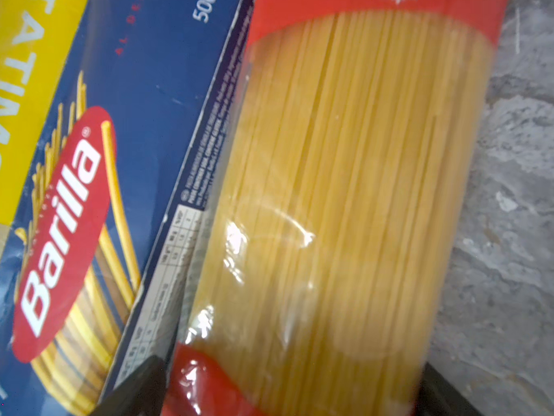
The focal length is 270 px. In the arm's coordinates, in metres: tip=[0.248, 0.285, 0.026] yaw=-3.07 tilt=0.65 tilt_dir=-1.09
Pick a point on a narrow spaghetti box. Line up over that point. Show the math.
Narrow spaghetti box: at (115, 189)
Spot straight below the gripper: (278, 369)
Gap right in the image ≈ -0.046 m
Gap up in the image ≈ 0.056 m
Image right, in the arm's axes = (cos(yaw), sin(yaw)) = (cos(-3.07), sin(-3.07)) = (-0.997, -0.072)
Image up, in the arm's axes = (-sin(yaw), cos(yaw)) = (0.072, -0.997)
Move = gap right × image right + gap up × image up = -0.046 × (-0.997, -0.072) + 0.056 × (0.072, -0.997) = (0.050, -0.053) m
New position = tip + move = (0.248, 0.285) + (0.050, -0.053) = (0.298, 0.232) m
Distance to move = √(0.050² + (-0.053)²) = 0.073 m
Lined up before moving (within 0.02 m)? 0.073 ≥ 0.02, so no
